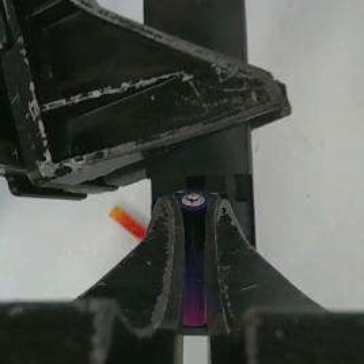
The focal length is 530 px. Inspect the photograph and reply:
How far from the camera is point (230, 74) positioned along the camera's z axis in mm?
177

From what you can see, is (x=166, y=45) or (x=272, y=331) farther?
(x=166, y=45)

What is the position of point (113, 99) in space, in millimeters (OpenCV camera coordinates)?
(-24, -29, 185)

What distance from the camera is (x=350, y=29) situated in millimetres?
429

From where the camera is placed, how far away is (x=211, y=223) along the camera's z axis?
0.13 meters

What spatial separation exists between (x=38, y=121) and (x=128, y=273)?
0.325ft

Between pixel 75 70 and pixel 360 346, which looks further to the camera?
pixel 75 70

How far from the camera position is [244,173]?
0.19 metres

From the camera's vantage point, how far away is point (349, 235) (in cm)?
37.7

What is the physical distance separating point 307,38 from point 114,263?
243 mm

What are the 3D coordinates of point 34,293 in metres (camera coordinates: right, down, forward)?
(-0.117, 0.089, 0.433)

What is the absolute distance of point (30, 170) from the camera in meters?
0.18

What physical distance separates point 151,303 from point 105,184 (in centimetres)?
13.2

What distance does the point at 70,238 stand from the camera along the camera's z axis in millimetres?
439

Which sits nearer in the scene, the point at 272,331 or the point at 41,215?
the point at 272,331

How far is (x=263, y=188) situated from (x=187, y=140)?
234mm

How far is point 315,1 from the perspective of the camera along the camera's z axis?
0.45 m
